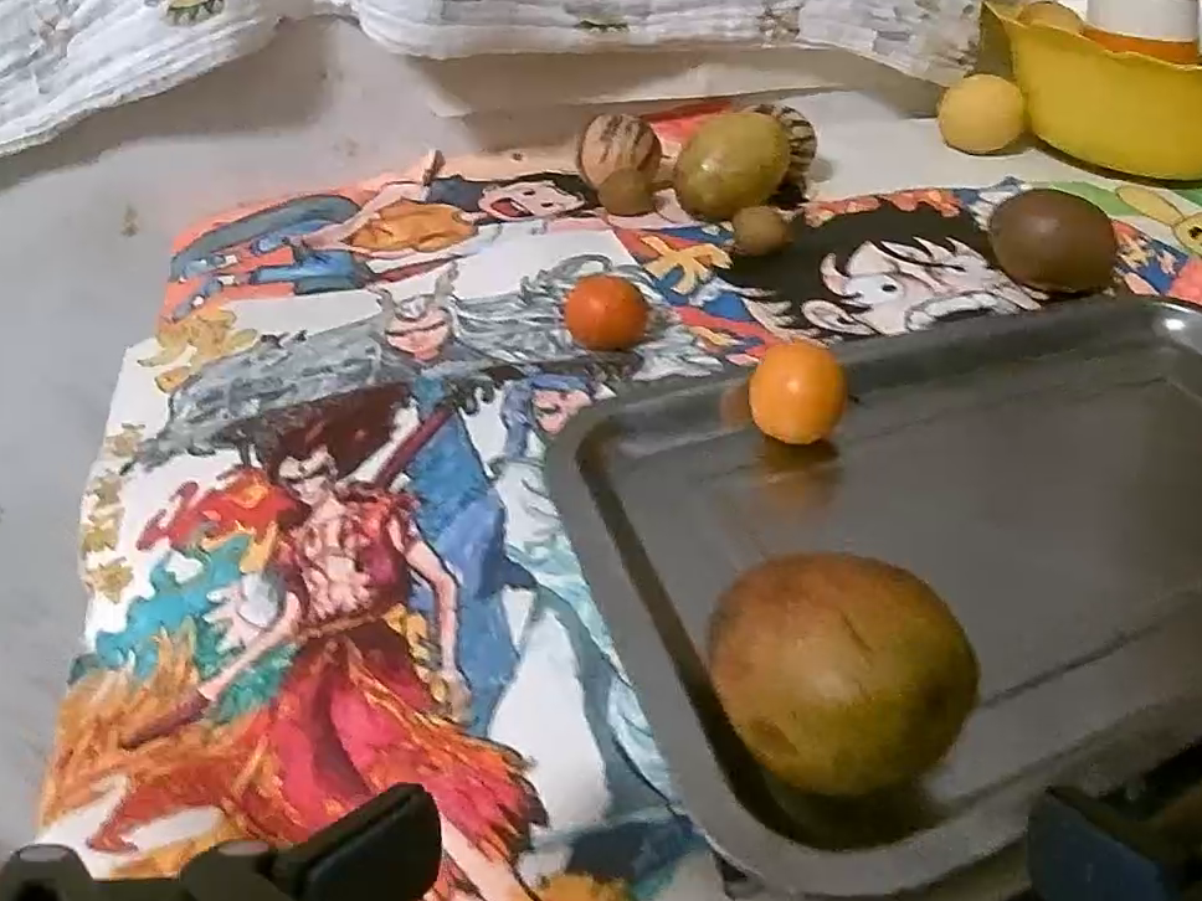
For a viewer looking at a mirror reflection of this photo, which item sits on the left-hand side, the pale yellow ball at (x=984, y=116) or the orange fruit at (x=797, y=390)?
the pale yellow ball

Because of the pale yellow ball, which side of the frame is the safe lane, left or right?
left

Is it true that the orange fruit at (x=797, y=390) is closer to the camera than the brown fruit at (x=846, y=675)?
no

